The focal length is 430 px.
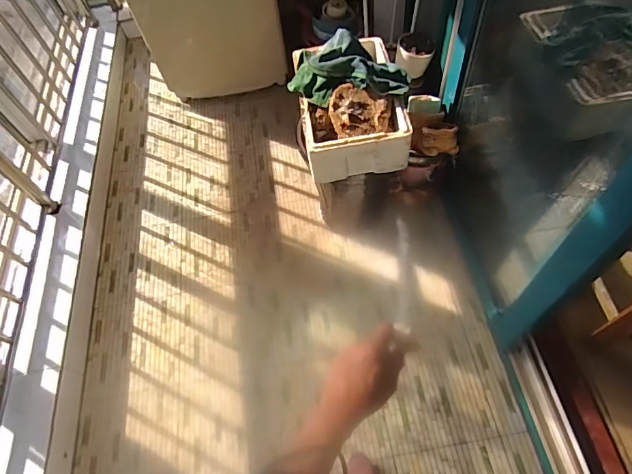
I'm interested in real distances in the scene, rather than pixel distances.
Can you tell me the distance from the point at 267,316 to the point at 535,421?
856mm

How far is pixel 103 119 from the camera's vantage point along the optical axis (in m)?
1.883

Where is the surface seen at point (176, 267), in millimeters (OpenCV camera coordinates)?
(-494, 108, 1539)

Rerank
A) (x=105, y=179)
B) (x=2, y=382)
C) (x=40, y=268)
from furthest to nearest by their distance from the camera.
(x=105, y=179), (x=40, y=268), (x=2, y=382)

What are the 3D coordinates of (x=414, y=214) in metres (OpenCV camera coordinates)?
(0.351, -0.080, 1.517)

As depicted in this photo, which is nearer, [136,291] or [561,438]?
[561,438]

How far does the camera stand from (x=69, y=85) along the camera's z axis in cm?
194.4

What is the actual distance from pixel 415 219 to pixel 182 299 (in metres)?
0.860

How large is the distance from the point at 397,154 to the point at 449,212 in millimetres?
446

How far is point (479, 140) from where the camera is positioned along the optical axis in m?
1.292

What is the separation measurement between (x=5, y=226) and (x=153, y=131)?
666 mm

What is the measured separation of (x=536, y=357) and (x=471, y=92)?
0.802m

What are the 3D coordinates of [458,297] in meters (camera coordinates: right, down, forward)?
(0.475, 0.199, 1.428)

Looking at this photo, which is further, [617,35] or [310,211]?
[310,211]

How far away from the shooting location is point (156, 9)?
1.631 meters

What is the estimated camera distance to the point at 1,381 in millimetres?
1253

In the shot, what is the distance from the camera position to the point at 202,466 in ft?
4.079

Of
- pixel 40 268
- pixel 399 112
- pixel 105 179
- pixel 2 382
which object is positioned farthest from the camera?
pixel 105 179

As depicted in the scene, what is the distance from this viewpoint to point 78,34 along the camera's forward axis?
2.105 meters

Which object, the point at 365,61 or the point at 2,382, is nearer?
the point at 365,61

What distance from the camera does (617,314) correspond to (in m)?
1.155

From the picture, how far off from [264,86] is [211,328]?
1.056 metres

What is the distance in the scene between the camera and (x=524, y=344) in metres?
1.244
